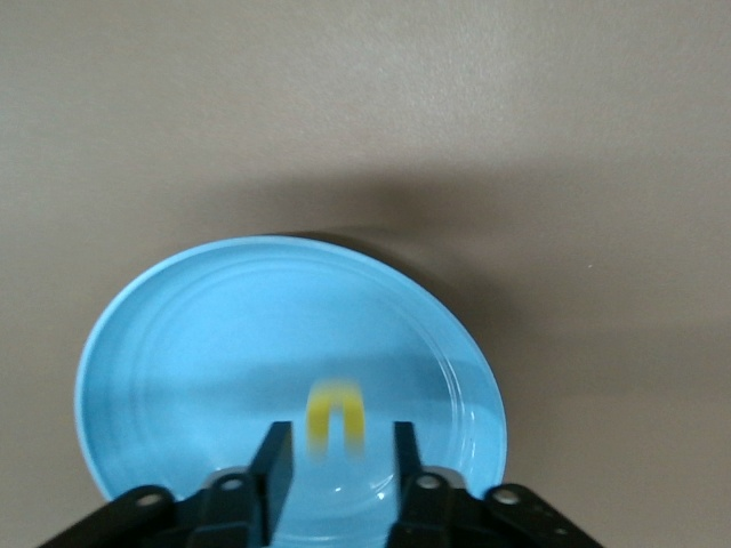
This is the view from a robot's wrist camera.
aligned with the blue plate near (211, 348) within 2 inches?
No.

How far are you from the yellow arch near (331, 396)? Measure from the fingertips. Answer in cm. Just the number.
4.8

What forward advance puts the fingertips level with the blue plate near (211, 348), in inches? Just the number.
1.8

